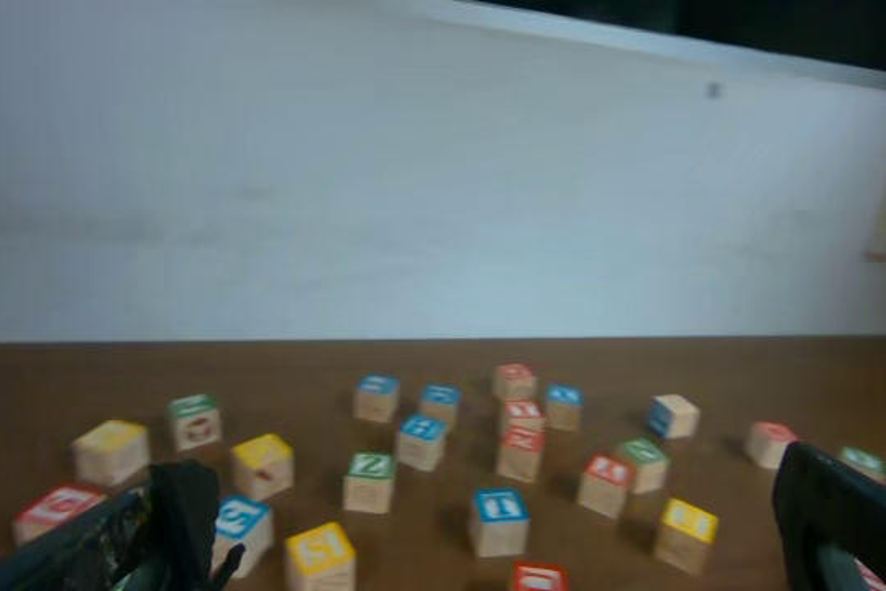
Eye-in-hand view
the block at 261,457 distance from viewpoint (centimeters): 38
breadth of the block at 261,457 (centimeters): 4
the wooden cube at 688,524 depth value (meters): 0.36
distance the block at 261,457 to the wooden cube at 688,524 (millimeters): 301
